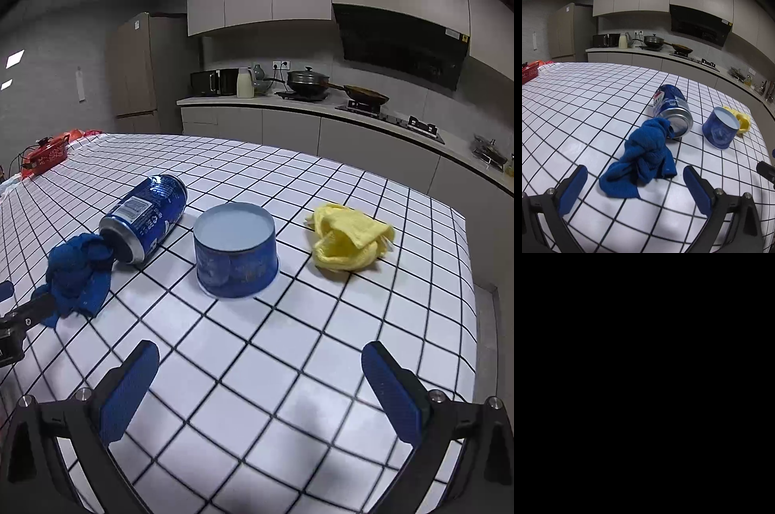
the blue can at (671, 112) range from camera (inches) ... 6.5
the checked table at (560, 109) z-depth (inches) ... 8.7
the crumpled blue cloth at (643, 157) distance from viewpoint (inches) ... 4.9
pixel (571, 188) distance from viewpoint (inches) ... 2.7
real distance the crumpled blue cloth at (643, 157) to the checked table at (560, 109) (inches) ... 9.2
depth of pixel (727, 92) (inches) ... 51.4
farther-by pixel (597, 56) vs pixel (724, 134) (inches) ... 53.4
true distance pixel (597, 56) to the blue can at (671, 112) (inches) ... 76.9
